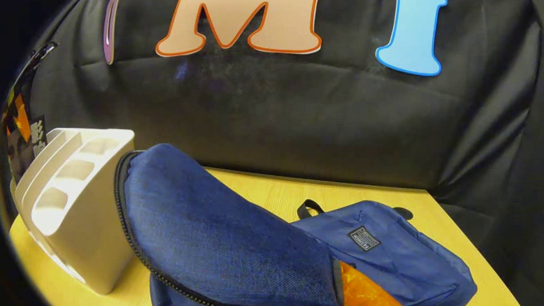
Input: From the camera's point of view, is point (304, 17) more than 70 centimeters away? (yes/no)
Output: no
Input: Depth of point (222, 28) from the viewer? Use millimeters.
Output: roughly 439 millimeters
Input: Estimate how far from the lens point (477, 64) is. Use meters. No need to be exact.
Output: roughly 0.37 meters
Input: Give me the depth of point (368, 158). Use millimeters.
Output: roughly 534 millimeters
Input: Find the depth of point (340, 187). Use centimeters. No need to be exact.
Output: roughly 56 centimeters
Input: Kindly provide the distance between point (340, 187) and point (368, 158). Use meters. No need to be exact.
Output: roughly 0.11 meters
